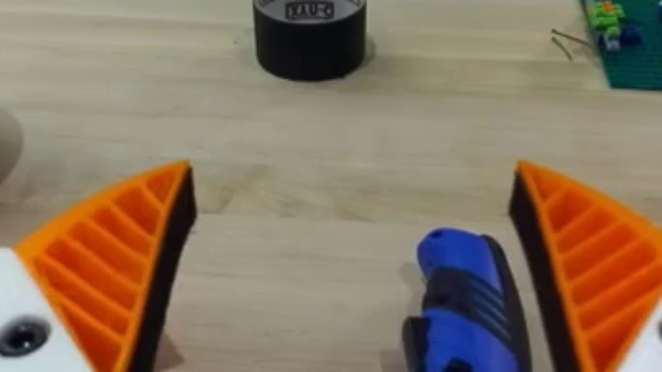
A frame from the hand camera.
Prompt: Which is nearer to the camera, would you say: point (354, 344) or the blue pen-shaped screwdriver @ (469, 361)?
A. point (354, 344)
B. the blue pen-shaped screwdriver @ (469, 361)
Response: B. the blue pen-shaped screwdriver @ (469, 361)

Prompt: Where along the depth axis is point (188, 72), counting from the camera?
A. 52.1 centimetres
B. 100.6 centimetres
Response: A. 52.1 centimetres

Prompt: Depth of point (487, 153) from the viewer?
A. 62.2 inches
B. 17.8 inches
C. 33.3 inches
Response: B. 17.8 inches

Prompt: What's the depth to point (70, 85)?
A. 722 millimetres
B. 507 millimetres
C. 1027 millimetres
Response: B. 507 millimetres

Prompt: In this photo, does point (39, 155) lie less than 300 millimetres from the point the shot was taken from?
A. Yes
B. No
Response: B. No

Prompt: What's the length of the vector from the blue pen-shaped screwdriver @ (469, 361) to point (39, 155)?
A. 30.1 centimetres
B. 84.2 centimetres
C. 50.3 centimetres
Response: A. 30.1 centimetres

